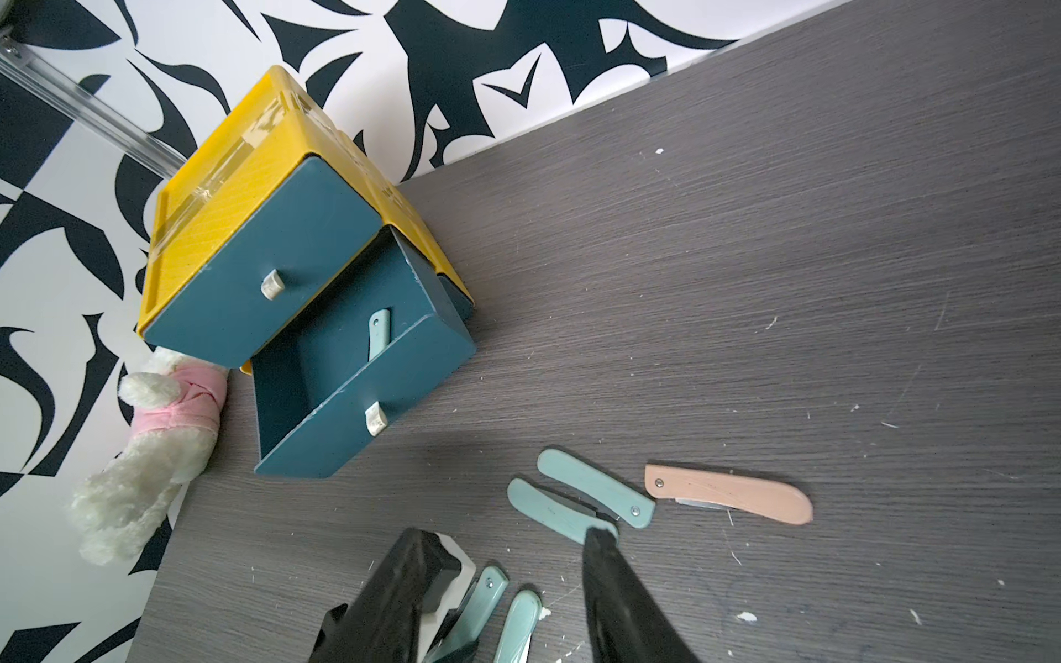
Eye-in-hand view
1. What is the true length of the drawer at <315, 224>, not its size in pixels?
Approximately 180mm
